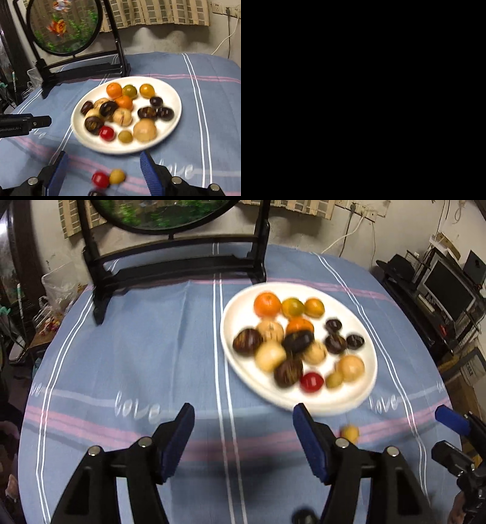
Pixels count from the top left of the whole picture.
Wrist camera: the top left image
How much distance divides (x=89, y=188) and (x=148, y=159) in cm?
16.5

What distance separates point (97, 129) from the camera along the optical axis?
0.278 meters

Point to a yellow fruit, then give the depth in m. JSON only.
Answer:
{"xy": [117, 176], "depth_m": 0.198}

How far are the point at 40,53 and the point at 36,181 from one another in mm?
1617

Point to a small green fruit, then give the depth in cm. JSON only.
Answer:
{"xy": [124, 137], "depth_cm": 25.2}

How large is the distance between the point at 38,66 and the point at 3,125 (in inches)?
18.33

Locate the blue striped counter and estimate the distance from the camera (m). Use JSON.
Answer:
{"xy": [209, 116], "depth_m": 0.260}

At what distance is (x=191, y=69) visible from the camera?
41.7 centimetres

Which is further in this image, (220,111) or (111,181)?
(220,111)

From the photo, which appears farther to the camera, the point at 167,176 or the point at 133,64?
the point at 133,64

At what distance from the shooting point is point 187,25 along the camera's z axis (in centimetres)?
82.9

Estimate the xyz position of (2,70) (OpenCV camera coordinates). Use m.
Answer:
(-1.552, -0.448, 1.360)

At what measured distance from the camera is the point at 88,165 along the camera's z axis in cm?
24.1

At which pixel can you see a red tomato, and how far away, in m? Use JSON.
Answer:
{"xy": [107, 133], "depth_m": 0.263}

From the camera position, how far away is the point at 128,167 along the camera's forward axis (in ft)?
0.740

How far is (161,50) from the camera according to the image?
40.22 inches

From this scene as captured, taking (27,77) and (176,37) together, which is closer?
(176,37)

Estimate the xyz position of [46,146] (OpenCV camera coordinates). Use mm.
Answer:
(-186, 119, 300)

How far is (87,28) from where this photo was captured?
1.341ft

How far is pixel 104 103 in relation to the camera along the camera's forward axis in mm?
286

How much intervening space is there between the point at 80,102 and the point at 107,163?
191 millimetres
